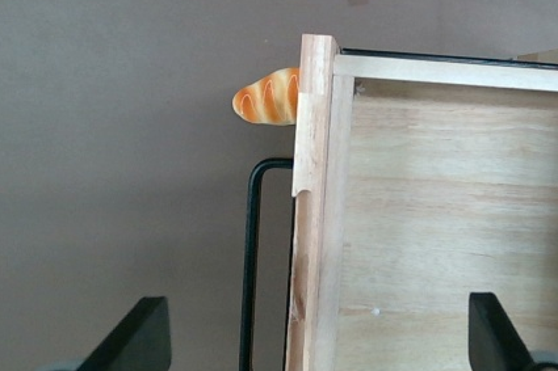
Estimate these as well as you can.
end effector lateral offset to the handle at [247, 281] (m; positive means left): 0.06
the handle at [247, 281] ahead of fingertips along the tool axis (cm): 17
